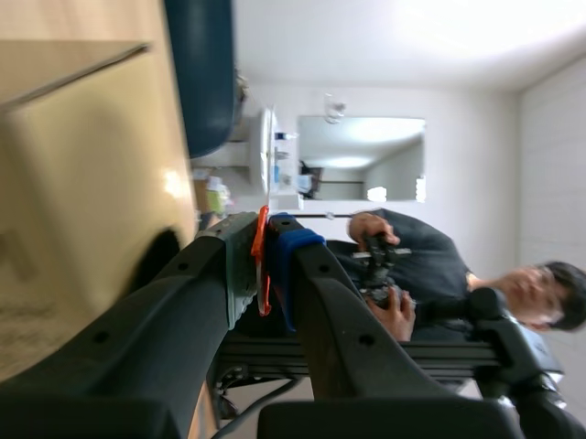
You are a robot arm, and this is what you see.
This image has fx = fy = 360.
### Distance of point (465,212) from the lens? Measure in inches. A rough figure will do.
103 in

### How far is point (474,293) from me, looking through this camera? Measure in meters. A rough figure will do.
0.96 m

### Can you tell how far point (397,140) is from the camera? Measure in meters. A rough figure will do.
2.84 m

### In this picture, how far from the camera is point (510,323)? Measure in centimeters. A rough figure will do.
84 cm

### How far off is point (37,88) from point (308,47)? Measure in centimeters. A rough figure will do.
222 cm

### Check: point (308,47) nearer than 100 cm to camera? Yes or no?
no

